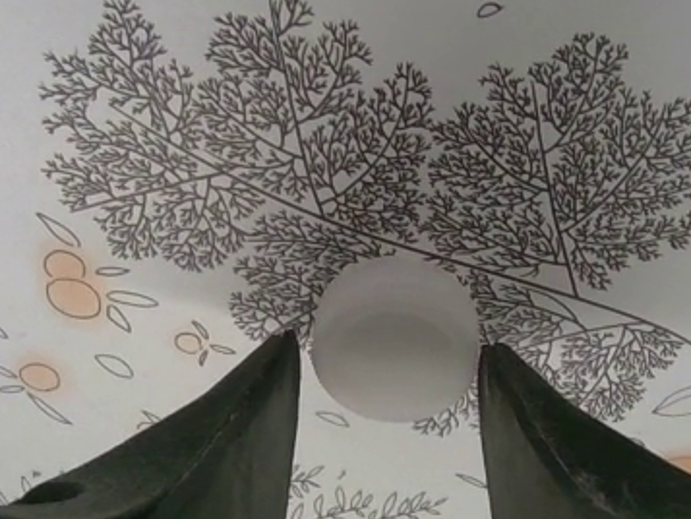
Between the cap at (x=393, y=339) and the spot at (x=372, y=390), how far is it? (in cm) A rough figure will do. 1
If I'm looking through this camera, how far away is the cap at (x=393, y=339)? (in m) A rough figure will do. 0.14
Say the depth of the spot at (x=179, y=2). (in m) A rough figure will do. 0.13
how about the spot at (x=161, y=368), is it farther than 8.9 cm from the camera Yep
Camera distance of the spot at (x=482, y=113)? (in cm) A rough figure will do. 13
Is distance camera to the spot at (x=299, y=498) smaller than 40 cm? Yep
